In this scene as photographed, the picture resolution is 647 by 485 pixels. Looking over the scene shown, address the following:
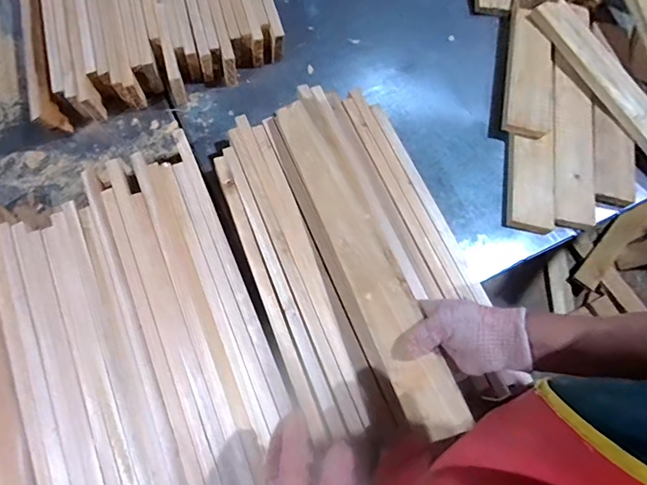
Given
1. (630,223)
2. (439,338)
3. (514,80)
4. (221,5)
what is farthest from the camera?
(630,223)

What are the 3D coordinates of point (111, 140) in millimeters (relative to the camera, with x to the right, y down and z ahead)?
(-384, -185, 711)

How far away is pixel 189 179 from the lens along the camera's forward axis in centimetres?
62.3

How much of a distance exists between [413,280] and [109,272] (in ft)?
1.44

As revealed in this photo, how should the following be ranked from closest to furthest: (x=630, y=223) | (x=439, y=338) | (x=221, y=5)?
(x=439, y=338) → (x=221, y=5) → (x=630, y=223)

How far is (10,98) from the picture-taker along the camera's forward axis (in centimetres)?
71.4

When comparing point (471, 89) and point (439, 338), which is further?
point (471, 89)

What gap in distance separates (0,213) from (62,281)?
18.1cm

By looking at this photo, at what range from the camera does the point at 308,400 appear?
0.54 metres

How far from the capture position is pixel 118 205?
60.2 cm

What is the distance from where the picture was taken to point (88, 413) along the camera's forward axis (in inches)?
20.09

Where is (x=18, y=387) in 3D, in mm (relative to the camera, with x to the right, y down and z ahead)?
(-402, 191, 505)

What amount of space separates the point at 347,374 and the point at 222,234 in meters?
0.27

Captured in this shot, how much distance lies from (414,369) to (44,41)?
81.0cm

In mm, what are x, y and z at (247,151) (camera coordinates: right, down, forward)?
(-123, -144, 646)

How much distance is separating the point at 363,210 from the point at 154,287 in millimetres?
316

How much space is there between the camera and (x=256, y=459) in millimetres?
512

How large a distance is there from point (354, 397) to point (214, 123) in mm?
519

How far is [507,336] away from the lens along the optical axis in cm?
47.4

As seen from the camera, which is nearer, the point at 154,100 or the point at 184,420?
the point at 184,420

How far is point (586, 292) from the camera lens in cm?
157.9

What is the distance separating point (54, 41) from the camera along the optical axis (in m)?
0.69

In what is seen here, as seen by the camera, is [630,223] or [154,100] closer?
[154,100]
